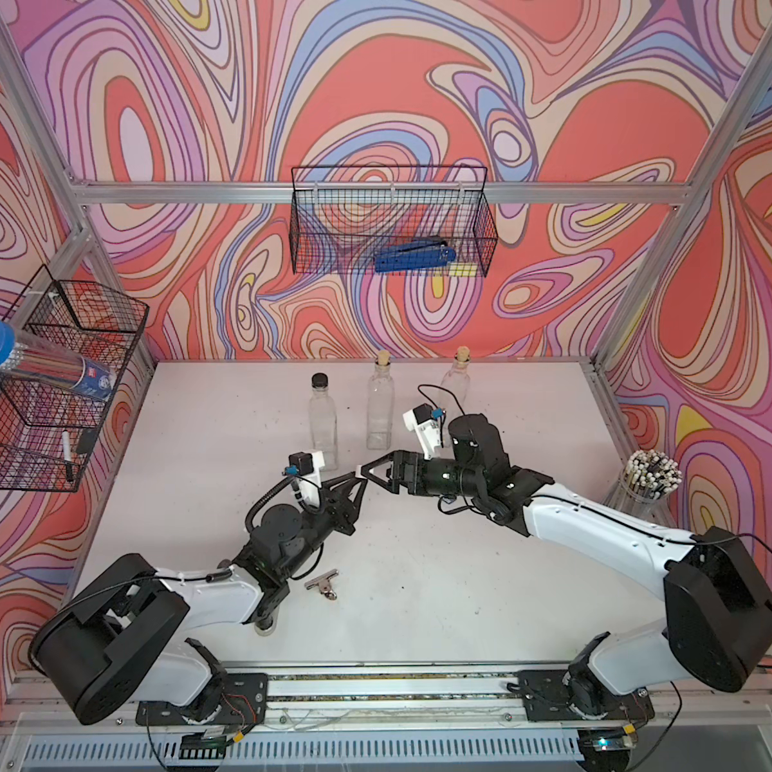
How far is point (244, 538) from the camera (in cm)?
64.3
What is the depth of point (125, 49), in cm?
75.4
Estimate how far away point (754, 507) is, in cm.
78.8
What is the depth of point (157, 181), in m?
0.904
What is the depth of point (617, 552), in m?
0.506
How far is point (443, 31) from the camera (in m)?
0.756
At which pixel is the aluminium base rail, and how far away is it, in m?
(453, 695), 0.764 m
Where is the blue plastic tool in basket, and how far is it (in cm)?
(430, 255), 91.6 cm
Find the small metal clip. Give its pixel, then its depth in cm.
(323, 581), 87.0 cm
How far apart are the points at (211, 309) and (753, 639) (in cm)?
110.2
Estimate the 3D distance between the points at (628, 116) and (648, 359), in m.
0.510
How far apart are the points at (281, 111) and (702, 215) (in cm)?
82.0
